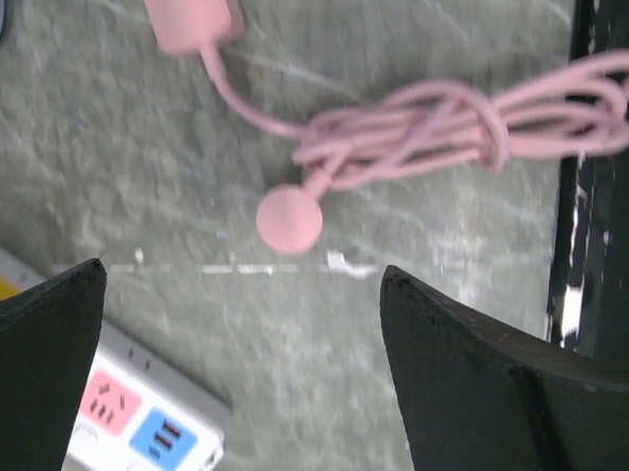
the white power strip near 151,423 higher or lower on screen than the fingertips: lower
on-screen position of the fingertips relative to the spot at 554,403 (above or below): above
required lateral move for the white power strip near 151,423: left
